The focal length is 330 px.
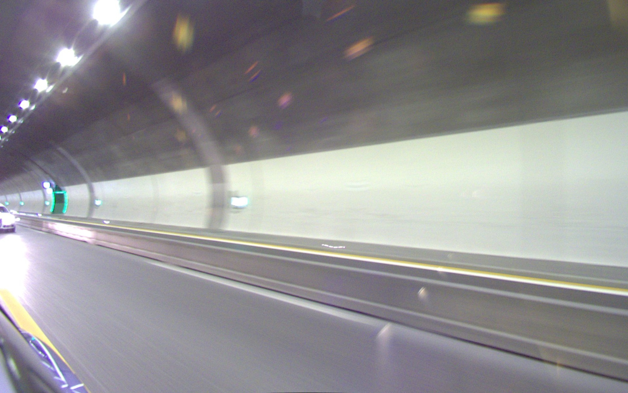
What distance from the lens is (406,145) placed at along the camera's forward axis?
9320mm

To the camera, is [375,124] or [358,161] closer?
[375,124]

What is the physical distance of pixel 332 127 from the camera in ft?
34.8

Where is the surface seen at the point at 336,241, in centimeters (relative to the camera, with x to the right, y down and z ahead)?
(85, 141, 1028)

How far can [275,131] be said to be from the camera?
12260 millimetres

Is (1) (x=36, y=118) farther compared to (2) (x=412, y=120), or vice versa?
(1) (x=36, y=118)

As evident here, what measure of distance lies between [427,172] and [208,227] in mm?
10841

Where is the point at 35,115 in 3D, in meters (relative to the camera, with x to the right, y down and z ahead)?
(-18.66, -5.32, 22.27)

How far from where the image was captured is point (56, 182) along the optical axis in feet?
118

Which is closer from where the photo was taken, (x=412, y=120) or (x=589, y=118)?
(x=589, y=118)

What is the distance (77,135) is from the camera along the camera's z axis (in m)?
22.9

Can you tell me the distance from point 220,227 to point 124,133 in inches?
365

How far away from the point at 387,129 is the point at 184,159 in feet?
38.5

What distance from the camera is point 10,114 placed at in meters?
23.3

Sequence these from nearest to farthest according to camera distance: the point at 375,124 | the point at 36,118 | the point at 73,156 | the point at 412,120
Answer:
the point at 412,120, the point at 375,124, the point at 36,118, the point at 73,156

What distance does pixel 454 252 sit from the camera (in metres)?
8.06

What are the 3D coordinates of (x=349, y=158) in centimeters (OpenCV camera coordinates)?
(132, -118, 1064)

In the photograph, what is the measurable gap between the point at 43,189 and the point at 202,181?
37340 mm

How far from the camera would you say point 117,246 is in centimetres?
999

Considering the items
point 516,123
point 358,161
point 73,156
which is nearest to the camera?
point 516,123

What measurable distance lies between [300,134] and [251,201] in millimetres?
4152

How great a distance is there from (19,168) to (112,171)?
28.0 m

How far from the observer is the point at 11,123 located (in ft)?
83.3
